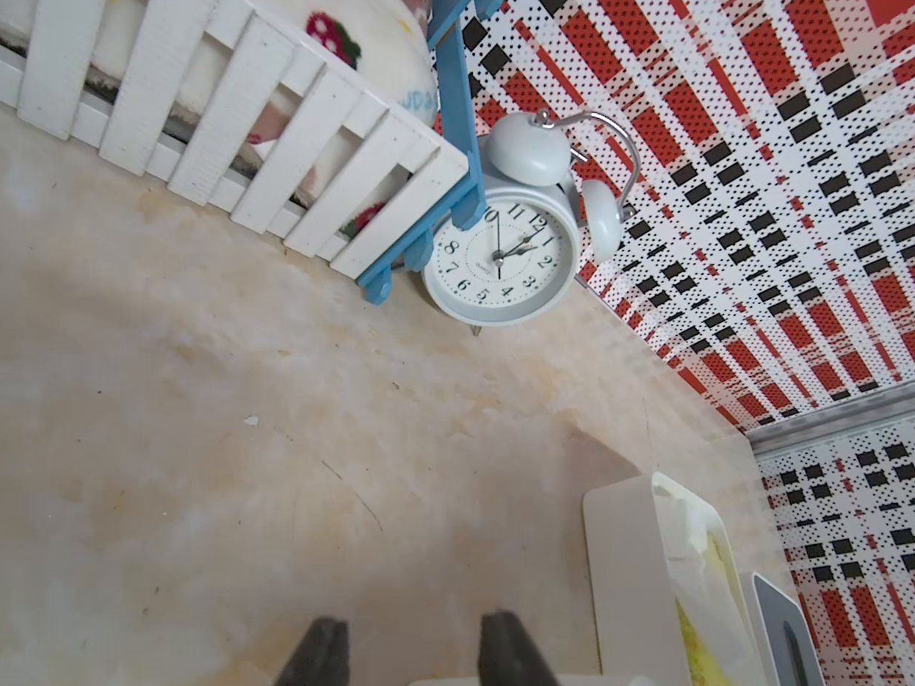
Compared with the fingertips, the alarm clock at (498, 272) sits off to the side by fifty-nine millimetres to the right.
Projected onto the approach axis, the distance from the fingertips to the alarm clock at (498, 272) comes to two hundred fifty-six millimetres.
